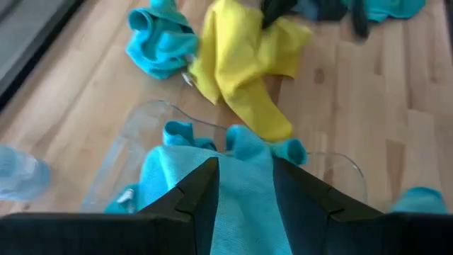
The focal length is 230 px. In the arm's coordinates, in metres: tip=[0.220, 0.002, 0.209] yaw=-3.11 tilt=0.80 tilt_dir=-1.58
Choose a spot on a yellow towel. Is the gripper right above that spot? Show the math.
Yellow towel: pixel (244, 52)
Spot straight below the gripper: (236, 199)
Offset right in the picture ≈ 0.023 m
Offset up in the picture ≈ 0.239 m
Picture right, in the arm's axes = (cos(yaw), sin(yaw)) = (cos(-3.11), sin(-3.11)) = (-1.000, -0.032)
Picture up, in the arm's axes = (-sin(yaw), cos(yaw)) = (0.032, -1.000)
Move = offset right × picture right + offset up × picture up = 0.023 × (-1.000, -0.032) + 0.239 × (0.032, -1.000) = (-0.015, -0.240) m
Target = tip + move = (0.220, 0.002) + (-0.015, -0.240) = (0.205, -0.238) m
Distance to move = √((-0.015)² + (-0.240)²) = 0.240 m
Lined up (within 0.02 m)? 0.240 ≥ 0.02, so no
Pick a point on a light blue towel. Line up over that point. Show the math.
Light blue towel: pixel (164, 40)
Spot straight below the gripper: (236, 199)
Offset right in the picture ≈ -0.096 m
Offset up in the picture ≈ 0.229 m
Picture right, in the arm's axes = (cos(yaw), sin(yaw)) = (cos(-3.11), sin(-3.11)) = (-1.000, -0.032)
Picture up, in the arm's axes = (-sin(yaw), cos(yaw)) = (0.032, -1.000)
Move = offset right × picture right + offset up × picture up = -0.096 × (-1.000, -0.032) + 0.229 × (0.032, -1.000) = (0.103, -0.226) m
Target = tip + move = (0.220, 0.002) + (0.103, -0.226) = (0.323, -0.224) m
Distance to move = √(0.103² + (-0.226)²) = 0.248 m
Lined up to begin with (within 0.02 m)? 0.248 ≥ 0.02, so no
